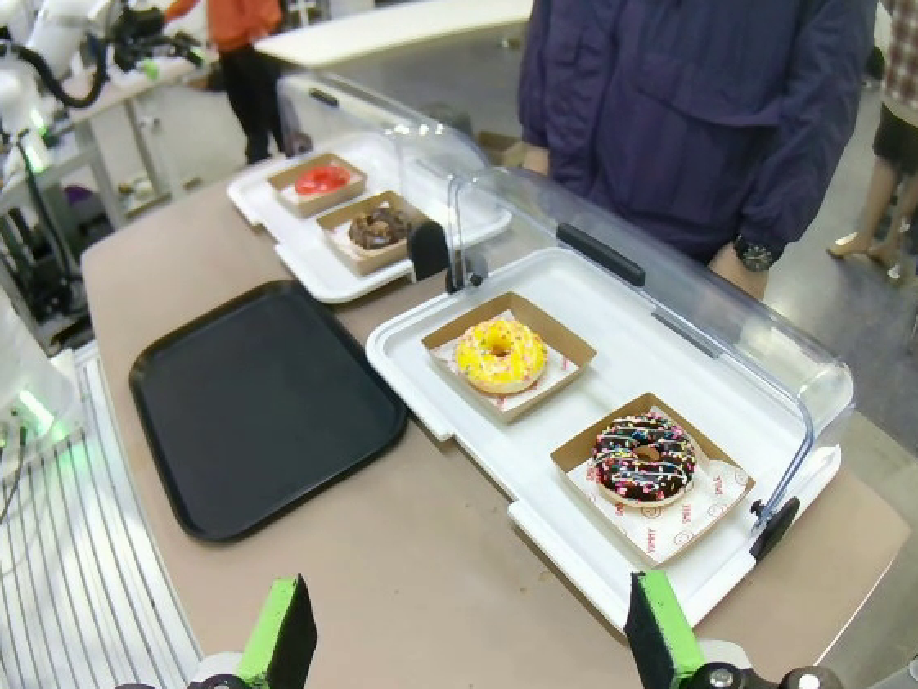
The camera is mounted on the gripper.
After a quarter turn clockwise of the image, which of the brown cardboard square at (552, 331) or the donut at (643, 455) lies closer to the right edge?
the brown cardboard square
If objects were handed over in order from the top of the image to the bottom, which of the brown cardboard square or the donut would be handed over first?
the brown cardboard square
